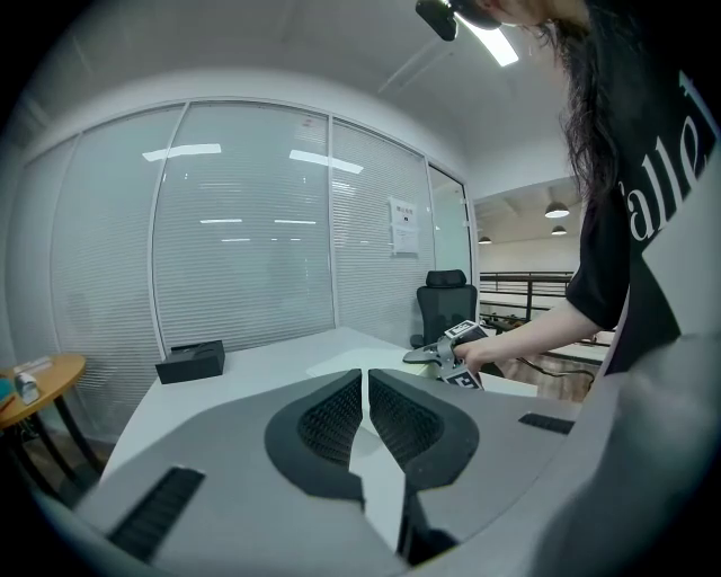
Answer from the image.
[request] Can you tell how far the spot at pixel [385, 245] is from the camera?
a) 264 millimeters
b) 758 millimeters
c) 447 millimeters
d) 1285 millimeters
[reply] d)
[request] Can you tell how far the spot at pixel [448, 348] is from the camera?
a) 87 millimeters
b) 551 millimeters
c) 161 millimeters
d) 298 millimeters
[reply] d)
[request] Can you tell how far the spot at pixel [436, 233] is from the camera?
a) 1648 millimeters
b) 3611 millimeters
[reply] a)
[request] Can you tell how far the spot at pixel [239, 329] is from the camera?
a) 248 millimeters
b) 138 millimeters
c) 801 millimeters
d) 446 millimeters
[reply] c)
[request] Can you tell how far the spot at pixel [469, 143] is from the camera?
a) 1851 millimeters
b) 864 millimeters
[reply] a)
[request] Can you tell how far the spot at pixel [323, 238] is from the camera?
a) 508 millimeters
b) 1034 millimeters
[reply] b)
